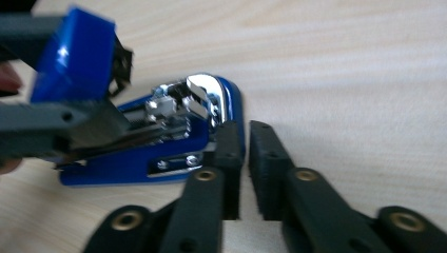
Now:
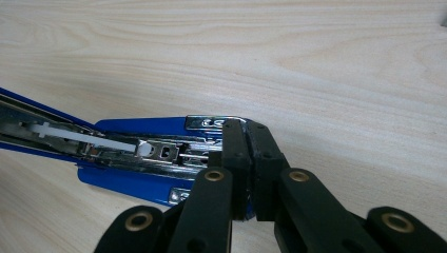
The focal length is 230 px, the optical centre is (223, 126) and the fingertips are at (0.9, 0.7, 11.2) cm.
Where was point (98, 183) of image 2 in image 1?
[82, 182]
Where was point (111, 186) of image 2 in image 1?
[94, 181]
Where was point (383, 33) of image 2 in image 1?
out of view
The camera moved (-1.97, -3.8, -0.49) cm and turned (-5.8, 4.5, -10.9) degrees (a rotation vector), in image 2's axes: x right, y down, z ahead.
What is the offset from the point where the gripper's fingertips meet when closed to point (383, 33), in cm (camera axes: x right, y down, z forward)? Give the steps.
Same point in image 1: out of view, so can't triangulate
Depth ≈ 13.7 cm
Right of the camera = (x − centre x) × depth ÷ focal length = (383 − 223) × 13.7 ÷ 230 = 9.5 cm
Down from the camera = (y − centre y) × depth ÷ focal length = (33 − 126) × 13.7 ÷ 230 = -5.5 cm
Offset = (right, down, depth) − fingertips = (9.5, -5.5, 13.7) − (0.9, 0.7, 11.2) = (8.6, -6.2, 2.5) cm
Between the fingers? no
